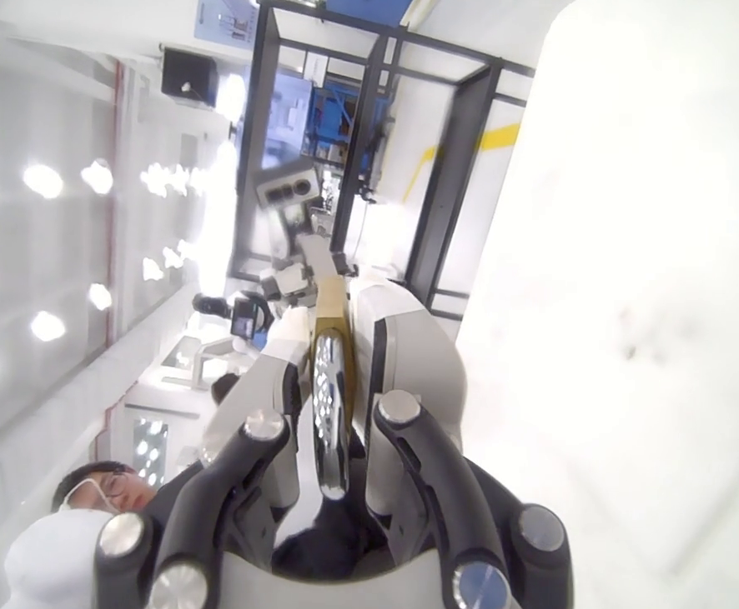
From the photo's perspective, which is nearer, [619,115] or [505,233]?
[619,115]

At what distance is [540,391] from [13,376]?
17.634 ft

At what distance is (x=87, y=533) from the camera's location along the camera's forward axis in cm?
41.6

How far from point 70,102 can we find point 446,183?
15.935 ft

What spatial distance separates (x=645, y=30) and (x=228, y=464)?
47.1 centimetres

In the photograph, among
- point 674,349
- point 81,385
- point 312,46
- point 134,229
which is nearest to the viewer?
point 674,349

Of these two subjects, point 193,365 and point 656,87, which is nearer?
point 656,87

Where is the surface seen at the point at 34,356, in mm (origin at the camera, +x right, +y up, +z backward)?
(-3816, -575, -4208)

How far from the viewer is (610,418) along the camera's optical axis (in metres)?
0.321

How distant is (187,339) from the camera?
5922 millimetres

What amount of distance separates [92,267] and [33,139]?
1694 millimetres

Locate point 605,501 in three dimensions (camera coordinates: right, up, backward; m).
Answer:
(0.180, -0.150, -0.307)

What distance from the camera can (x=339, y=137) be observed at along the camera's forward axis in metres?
3.774

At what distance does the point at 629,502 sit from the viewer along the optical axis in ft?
0.945

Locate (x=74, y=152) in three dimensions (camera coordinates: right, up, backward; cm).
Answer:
(-335.7, 175.0, -431.5)

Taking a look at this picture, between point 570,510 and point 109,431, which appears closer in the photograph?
point 570,510

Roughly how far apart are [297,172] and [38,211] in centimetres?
504.0

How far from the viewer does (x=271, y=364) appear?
0.103 m

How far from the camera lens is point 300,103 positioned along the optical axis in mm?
3805

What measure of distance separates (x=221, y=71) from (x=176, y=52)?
16.66 inches

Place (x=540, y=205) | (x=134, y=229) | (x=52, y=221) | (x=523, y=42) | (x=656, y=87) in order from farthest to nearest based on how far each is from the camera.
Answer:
(x=134, y=229), (x=52, y=221), (x=523, y=42), (x=540, y=205), (x=656, y=87)

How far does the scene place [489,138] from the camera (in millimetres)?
1940

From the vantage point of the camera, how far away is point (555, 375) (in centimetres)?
39.5
